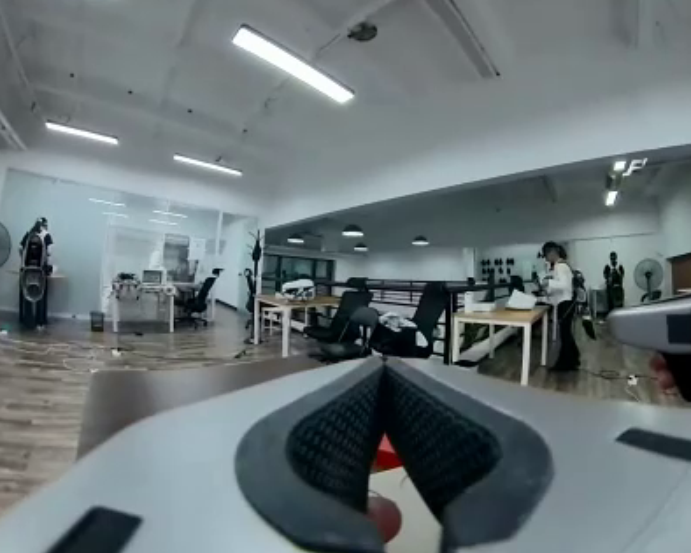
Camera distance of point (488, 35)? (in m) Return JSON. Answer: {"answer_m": 1.61}
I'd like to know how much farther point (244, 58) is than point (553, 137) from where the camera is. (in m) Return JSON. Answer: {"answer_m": 0.63}
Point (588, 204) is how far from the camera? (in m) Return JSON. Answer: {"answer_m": 3.48}
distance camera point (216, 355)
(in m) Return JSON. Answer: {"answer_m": 3.20}
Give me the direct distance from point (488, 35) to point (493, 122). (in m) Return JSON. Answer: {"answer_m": 0.87}
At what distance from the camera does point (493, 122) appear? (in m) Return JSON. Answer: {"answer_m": 2.12}
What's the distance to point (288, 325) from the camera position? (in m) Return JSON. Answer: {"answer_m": 3.06}
